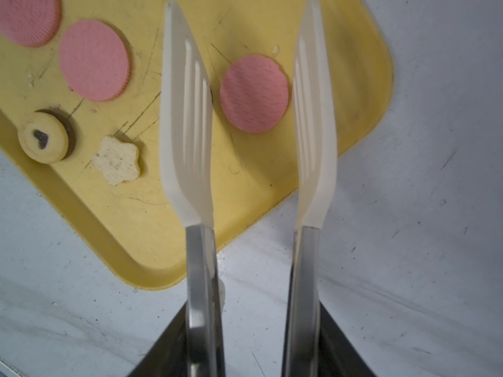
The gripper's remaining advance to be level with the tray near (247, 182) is 7 cm.
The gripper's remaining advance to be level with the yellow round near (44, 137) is 7 cm.
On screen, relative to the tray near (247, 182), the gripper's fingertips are lower.
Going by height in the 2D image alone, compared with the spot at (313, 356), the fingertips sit higher.
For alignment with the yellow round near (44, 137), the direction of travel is left.
